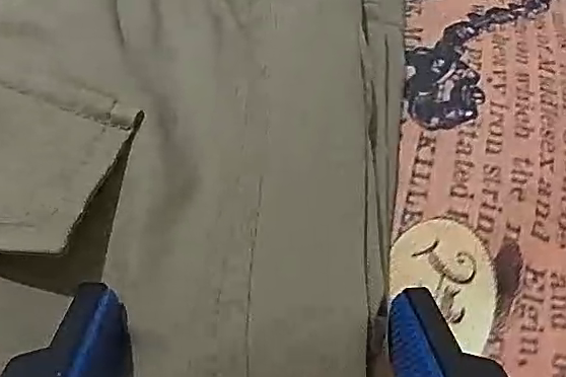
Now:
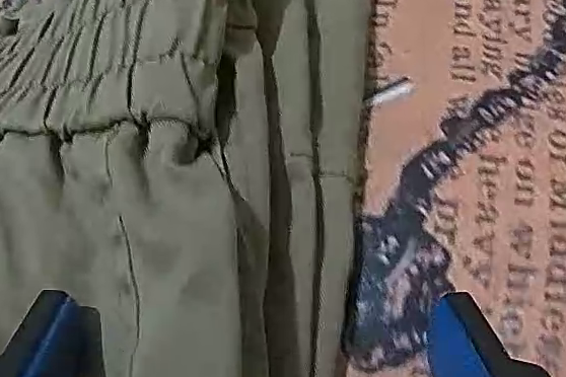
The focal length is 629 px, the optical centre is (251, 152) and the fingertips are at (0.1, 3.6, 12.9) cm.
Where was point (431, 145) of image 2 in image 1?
[462, 23]
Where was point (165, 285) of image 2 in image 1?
[302, 30]
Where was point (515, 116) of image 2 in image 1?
[514, 22]
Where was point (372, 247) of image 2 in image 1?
[428, 64]
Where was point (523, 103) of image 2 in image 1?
[519, 18]
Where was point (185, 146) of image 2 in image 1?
out of view
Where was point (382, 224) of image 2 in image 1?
[433, 52]
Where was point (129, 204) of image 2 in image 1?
out of view
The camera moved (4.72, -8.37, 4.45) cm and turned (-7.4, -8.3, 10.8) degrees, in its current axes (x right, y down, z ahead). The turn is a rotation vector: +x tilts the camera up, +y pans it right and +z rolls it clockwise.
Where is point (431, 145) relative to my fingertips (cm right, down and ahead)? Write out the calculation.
Match in image 1: (462, 23)
Lens distortion: large, but it has little effect on this depth
With the camera's turn undone = (462, 23) rotated by (7.4, 8.3, -10.8) degrees = (541, -126)
Shift in y = -126 − 145 = -271 px
Pixels from centre = -126 − 152 = -278 px
Depth = (focal length × move down − pixels from centre × move ahead) / shift = (629 × (-8.37) − (-278) × 4.45) / (-271) = (-5264.73 − (-1237.1)) / (-271) = -4027.63 / (-271) = 14.9 cm
Right of the camera ≈ 4.4 cm
Down from the camera ≈ -0.2 cm
Offset = (right, down, depth) − fingertips = (4.4, -0.2, 14.9) − (0.1, 3.6, 12.9) = (4.3, -3.8, 2.0) cm
Between the fingers? no
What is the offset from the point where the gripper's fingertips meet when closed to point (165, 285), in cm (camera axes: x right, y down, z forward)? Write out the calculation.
Match in image 1: (302, 30)
Lens distortion: small
With the camera's turn undone = (302, 30) rotated by (7.4, 8.3, -10.8) degrees = (365, -77)
Shift in y = -77 − 285 = -362 px
Pixels from centre = -77 − 152 = -229 px
Depth = (focal length × move down − pixels from centre × move ahead) / shift = (629 × (-8.37) − (-229) × 4.45) / (-362) = (-5264.73 − (-1019.05)) / (-362) = -4245.68 / (-362) = 11.7 cm
Right of the camera = (x − centre x) × depth / focal length = (165 − 251) × 11.7 / 629 = -1.6 cm
Down from the camera = (y − centre y) × depth / focal length = (285 − 152) × 11.7 / 629 = 2.5 cm
Offset = (right, down, depth) − fingertips = (-1.6, 2.5, 11.7) − (0.1, 3.6, 12.9) = (-1.7, -1.1, -1.2) cm
Between the fingers? maybe
